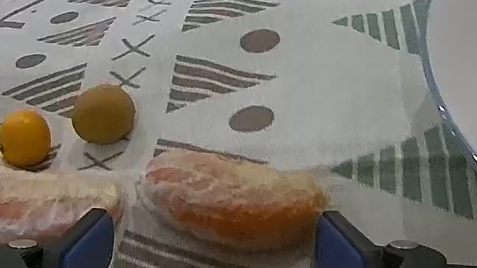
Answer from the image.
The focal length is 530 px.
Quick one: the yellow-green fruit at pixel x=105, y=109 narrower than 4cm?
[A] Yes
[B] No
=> A
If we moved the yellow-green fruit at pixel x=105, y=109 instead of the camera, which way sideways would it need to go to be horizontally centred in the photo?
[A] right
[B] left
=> A
